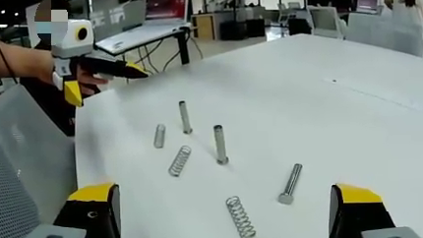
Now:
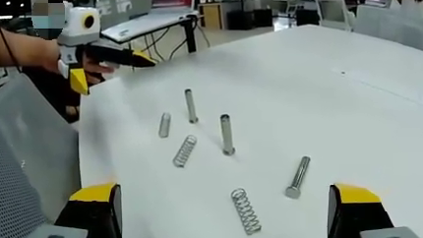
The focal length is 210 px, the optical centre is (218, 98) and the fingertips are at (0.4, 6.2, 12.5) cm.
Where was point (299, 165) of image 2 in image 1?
[291, 172]
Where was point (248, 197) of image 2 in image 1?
[242, 204]
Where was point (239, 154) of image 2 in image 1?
[232, 164]
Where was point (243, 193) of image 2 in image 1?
[237, 200]
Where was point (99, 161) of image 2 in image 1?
[95, 171]
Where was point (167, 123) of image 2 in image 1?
[162, 134]
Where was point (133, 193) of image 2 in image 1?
[129, 202]
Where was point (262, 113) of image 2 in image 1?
[254, 123]
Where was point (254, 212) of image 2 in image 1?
[248, 219]
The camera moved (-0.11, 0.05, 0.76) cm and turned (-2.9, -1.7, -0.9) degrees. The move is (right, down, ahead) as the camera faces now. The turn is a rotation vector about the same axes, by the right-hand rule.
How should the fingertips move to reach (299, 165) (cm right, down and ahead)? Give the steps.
Same point in image 1: (291, 172)
Lens distortion: too large to triangulate
Estimated depth ≈ 23.2 cm
Right of the camera ≈ 9.9 cm
Down from the camera ≈ 8.2 cm
Offset = (right, down, depth) - fingertips = (9.9, 8.2, 23.2) - (0.4, 6.2, 12.5) = (9.5, 2.0, 10.7) cm
Between the fingers? no
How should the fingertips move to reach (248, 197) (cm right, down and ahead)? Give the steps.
Same point in image 1: (242, 204)
Lens distortion: too large to triangulate
Estimated depth ≈ 20.8 cm
Right of the camera ≈ 3.3 cm
Down from the camera ≈ 10.8 cm
Offset = (right, down, depth) - fingertips = (3.3, 10.8, 20.8) - (0.4, 6.2, 12.5) = (2.9, 4.6, 8.3) cm
Between the fingers? no
